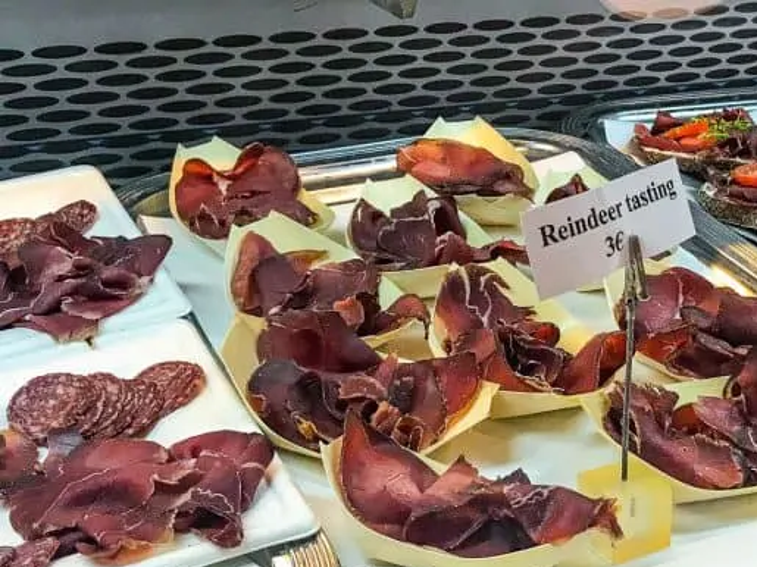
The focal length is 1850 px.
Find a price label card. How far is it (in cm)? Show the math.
Location: (606, 228)
Edges: (529, 263), (687, 191)
Span in pixels = sqrt((687 - 529)^2 + (263 - 191)^2) = 174 px
Real span: about 7.8 cm
Distance = focal length * real span / span in pixels = 1850 * 7.8 / 174 = 82.9 cm
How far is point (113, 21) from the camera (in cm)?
107.8
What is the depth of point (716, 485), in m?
0.87
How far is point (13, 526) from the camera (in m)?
0.81
